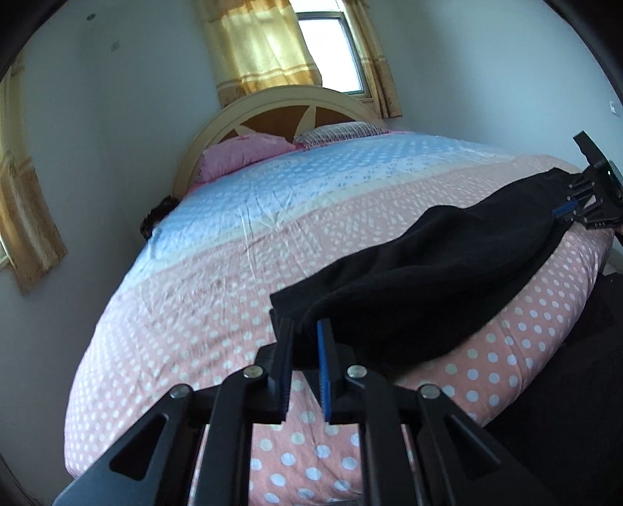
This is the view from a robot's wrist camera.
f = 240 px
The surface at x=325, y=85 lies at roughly 1.663 meters from the camera.
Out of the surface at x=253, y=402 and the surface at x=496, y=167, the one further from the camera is the surface at x=496, y=167.
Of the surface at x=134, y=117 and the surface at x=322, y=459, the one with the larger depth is the surface at x=134, y=117.
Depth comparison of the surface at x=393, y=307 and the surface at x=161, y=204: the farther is the surface at x=161, y=204.
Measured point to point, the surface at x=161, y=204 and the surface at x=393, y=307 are 1.870 meters apart.
